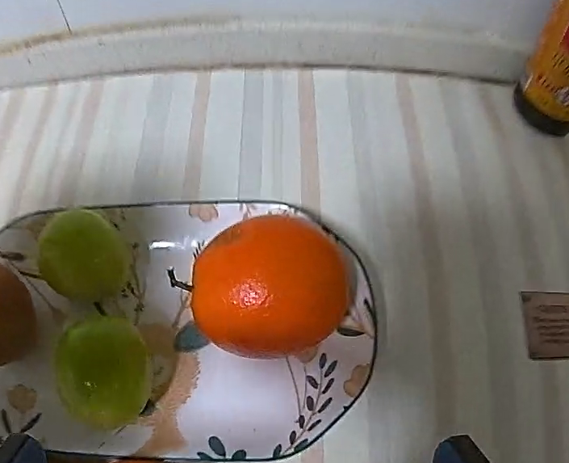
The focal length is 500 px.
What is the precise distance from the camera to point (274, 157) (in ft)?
1.19

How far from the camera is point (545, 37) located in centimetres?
33.2

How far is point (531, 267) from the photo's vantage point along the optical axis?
32.6 centimetres

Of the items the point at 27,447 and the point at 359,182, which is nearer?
the point at 27,447

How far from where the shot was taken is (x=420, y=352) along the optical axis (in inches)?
11.59

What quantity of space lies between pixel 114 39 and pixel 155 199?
148 mm

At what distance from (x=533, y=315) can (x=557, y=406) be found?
0.06 metres

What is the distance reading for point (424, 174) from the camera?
360 millimetres

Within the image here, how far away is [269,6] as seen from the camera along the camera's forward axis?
37.1 cm

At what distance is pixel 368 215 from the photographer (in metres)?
0.34

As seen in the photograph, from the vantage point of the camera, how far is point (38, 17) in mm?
356

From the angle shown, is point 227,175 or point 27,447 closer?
point 27,447

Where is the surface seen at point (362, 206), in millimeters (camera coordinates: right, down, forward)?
(54, -18, 345)

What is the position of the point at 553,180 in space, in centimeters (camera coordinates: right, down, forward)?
(21.8, -4.7, 36.4)

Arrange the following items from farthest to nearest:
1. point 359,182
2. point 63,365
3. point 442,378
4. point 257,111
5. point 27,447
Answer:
point 257,111 → point 359,182 → point 442,378 → point 63,365 → point 27,447

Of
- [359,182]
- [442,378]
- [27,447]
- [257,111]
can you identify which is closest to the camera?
[27,447]

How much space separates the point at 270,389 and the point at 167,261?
105 mm

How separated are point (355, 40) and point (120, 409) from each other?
32.5 centimetres

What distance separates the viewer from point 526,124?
1.286 feet

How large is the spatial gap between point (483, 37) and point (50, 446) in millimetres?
441

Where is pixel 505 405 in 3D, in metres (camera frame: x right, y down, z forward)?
(0.141, 0.104, 0.279)

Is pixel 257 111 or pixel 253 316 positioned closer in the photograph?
pixel 253 316

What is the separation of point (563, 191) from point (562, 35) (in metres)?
0.12
